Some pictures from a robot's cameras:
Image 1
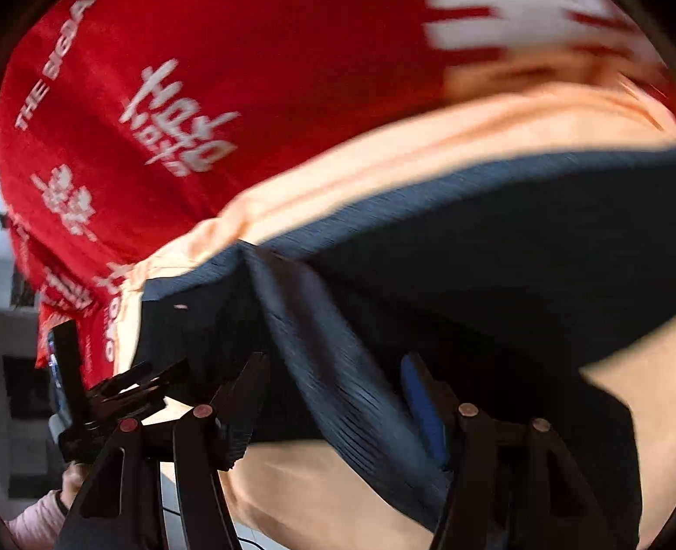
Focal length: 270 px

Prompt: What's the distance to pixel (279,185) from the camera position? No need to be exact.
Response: ~0.29 metres

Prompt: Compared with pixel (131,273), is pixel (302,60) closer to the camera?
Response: yes

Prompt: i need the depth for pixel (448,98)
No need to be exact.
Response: ~0.20 metres

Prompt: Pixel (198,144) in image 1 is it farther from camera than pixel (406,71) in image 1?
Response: yes

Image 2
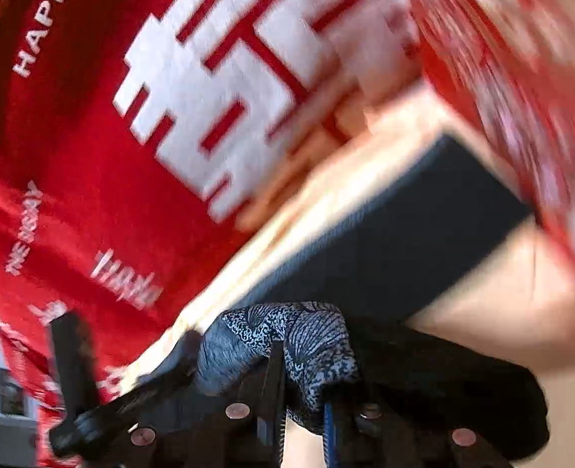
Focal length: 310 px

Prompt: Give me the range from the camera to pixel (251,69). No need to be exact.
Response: ~0.30 metres

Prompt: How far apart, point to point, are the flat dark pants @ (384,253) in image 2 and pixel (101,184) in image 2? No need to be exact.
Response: ~0.40 metres

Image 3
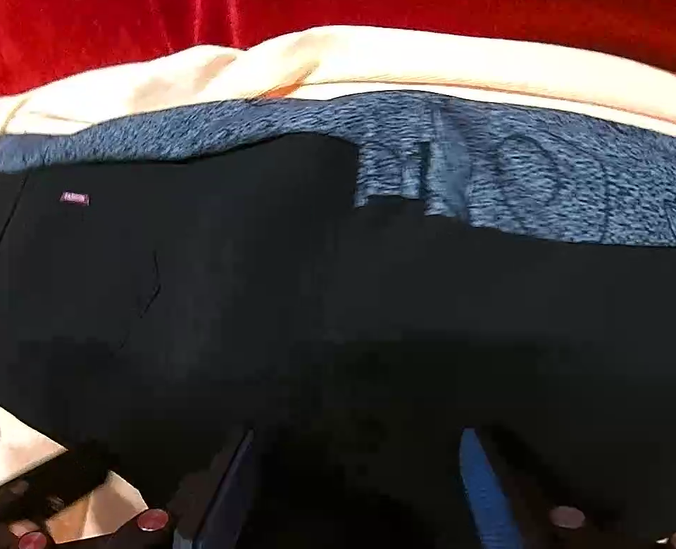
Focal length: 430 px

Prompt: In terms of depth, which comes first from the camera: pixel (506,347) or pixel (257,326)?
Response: pixel (506,347)

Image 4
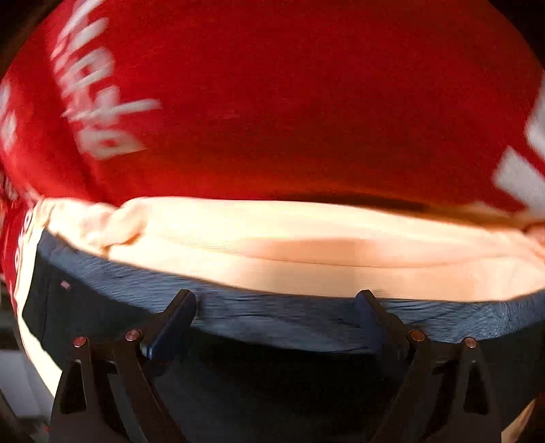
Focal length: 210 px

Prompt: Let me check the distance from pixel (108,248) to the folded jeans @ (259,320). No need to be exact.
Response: ~0.17 metres

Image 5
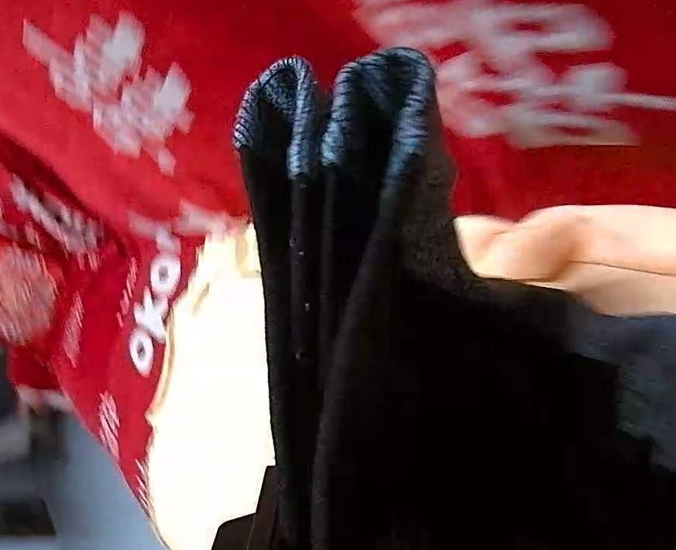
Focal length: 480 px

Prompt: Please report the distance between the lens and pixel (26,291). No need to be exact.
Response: ~1.23 metres

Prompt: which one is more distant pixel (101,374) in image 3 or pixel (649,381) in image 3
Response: pixel (101,374) in image 3

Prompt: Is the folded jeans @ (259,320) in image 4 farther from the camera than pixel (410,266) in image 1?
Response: no

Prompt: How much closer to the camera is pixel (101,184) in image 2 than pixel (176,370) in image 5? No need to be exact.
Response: 0.26 metres

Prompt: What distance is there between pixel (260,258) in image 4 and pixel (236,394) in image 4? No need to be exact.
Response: ~0.10 metres

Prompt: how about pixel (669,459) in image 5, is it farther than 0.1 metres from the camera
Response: yes

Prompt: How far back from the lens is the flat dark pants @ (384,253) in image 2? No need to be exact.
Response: ~0.28 metres

